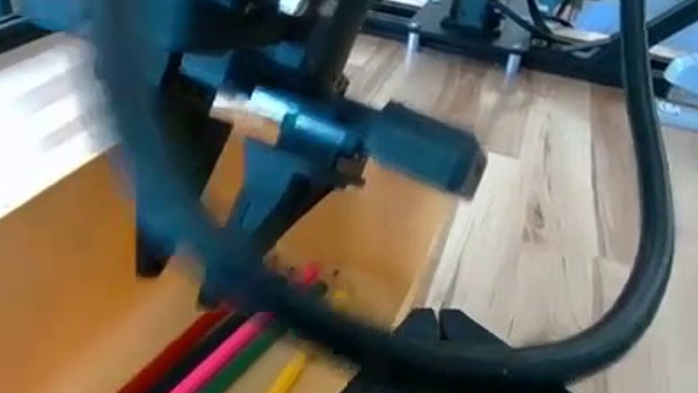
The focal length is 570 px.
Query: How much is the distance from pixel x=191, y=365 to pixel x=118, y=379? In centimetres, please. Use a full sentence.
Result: The distance separating pixel x=191, y=365 and pixel x=118, y=379 is roughly 3.1 centimetres.
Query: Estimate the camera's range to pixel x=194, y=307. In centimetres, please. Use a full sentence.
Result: The estimated depth of pixel x=194, y=307 from the camera is 27.5 centimetres.
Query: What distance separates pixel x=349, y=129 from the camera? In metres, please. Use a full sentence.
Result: Pixel x=349, y=129 sits 0.205 metres from the camera.
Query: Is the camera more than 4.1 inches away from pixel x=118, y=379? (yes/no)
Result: yes
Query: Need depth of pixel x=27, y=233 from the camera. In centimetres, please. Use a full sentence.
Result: The distance from the camera to pixel x=27, y=233 is 21.3 centimetres.
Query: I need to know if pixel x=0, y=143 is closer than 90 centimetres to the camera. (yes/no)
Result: yes
